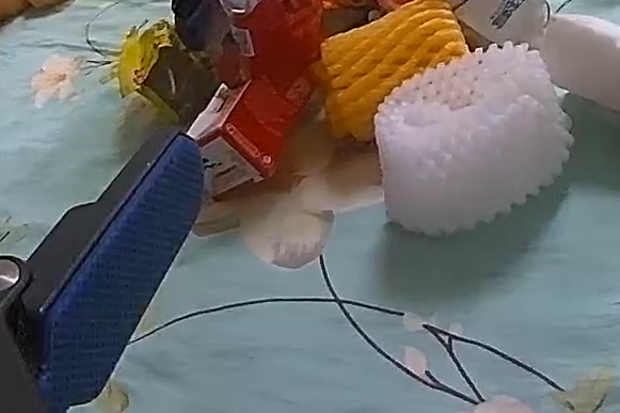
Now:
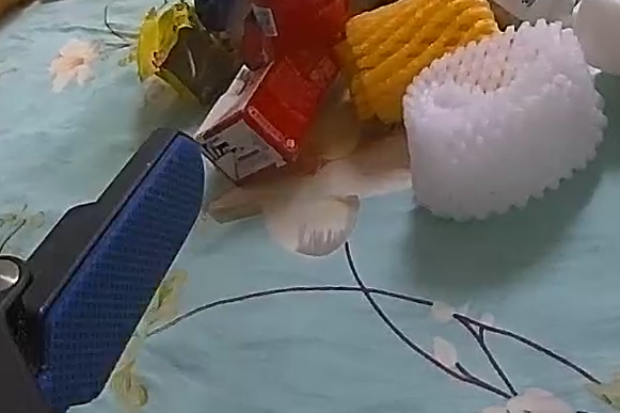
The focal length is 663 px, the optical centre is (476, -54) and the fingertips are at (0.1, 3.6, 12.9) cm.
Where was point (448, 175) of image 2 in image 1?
[418, 191]
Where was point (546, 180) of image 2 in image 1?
[513, 196]
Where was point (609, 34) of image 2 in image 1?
[575, 56]
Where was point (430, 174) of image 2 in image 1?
[401, 190]
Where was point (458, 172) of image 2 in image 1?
[427, 188]
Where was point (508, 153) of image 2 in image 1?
[475, 170]
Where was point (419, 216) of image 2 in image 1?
[391, 230]
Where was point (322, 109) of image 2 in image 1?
[298, 127]
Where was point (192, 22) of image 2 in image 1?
[172, 41]
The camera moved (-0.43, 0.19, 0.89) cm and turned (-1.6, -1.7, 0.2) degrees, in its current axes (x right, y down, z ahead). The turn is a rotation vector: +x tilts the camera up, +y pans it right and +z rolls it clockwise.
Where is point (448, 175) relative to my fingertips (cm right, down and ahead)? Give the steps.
In image 1: (418, 191)
Lens distortion: too large to triangulate
Depth ≈ 21.8 cm
Right of the camera ≈ -0.9 cm
Down from the camera ≈ 7.9 cm
Offset = (right, down, depth) - fingertips = (-0.9, 7.9, 21.8) - (0.1, 3.6, 12.9) = (-1.0, 4.3, 8.9) cm
Between the fingers? no
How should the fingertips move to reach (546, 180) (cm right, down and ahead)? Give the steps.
In image 1: (513, 196)
Lens distortion: too large to triangulate
Depth ≈ 22.8 cm
Right of the camera ≈ 2.6 cm
Down from the camera ≈ 8.5 cm
Offset = (right, down, depth) - fingertips = (2.6, 8.5, 22.8) - (0.1, 3.6, 12.9) = (2.5, 4.9, 9.9) cm
Between the fingers? no
